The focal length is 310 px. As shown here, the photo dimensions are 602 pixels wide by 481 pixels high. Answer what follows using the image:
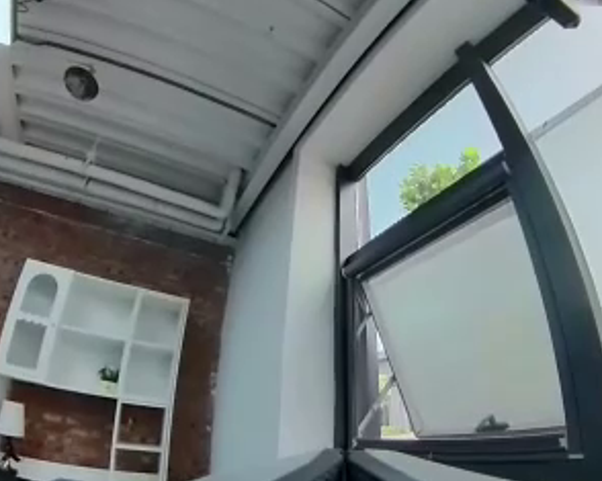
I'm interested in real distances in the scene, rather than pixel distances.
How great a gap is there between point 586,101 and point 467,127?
1.688 feet

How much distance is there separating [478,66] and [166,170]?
2164mm

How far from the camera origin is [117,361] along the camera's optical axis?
1.64m

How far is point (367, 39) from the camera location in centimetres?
134.6

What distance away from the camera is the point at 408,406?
42.56 inches

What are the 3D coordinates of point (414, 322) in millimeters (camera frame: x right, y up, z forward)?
(457, -323, 1153)

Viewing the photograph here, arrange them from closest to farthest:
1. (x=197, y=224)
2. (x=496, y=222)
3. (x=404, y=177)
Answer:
(x=496, y=222)
(x=404, y=177)
(x=197, y=224)

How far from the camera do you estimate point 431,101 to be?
138.6cm

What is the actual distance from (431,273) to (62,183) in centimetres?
228.0

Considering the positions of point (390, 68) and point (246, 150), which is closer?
point (390, 68)

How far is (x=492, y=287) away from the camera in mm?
892

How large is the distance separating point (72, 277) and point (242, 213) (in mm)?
1294

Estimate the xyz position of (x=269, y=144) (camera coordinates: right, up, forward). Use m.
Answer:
(-0.208, 0.625, 2.020)

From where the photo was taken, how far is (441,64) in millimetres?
1296

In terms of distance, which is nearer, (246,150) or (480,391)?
(480,391)

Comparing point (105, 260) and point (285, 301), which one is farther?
point (105, 260)

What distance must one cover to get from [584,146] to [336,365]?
3.935 feet

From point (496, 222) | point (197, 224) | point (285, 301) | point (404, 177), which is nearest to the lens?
point (496, 222)

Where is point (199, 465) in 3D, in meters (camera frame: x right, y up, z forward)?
(-0.705, -1.420, 1.642)

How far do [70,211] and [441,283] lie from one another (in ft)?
7.98

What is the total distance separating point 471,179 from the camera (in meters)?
0.93

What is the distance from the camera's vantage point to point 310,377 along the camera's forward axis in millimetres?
1138

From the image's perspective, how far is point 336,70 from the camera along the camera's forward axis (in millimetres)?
1495
